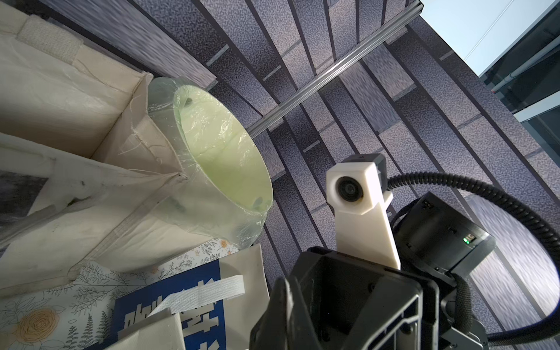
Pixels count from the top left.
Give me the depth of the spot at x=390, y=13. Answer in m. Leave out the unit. 0.662
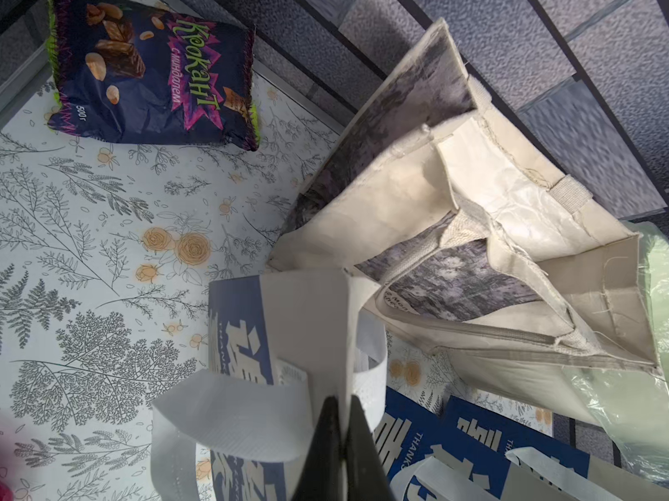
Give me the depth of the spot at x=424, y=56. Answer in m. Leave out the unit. 0.239
